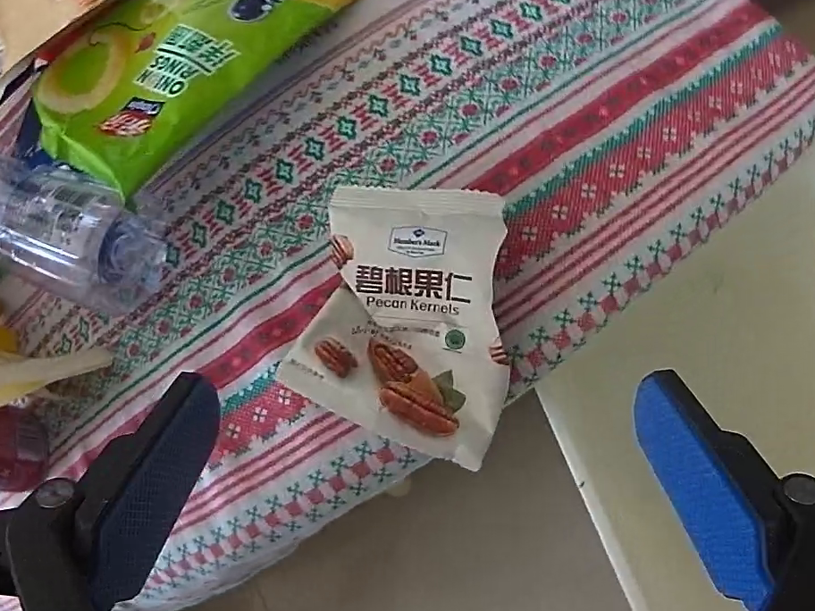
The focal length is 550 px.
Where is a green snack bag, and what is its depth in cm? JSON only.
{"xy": [159, 62], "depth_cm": 24.5}
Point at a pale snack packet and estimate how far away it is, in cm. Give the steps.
Location: (403, 353)
Edge pixels: (377, 432), (452, 190)
Size in the image = √((452 - 377)² + (432 - 190)²) = 253 px
Real size ≈ 9.1 cm
Distance from the camera = focal length · real size / size in the image = 550 · 9.1 / 253 = 19.8 cm
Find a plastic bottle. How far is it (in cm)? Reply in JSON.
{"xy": [60, 228], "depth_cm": 19.8}
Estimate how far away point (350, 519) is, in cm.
47.8
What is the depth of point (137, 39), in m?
0.262
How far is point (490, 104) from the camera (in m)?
0.240
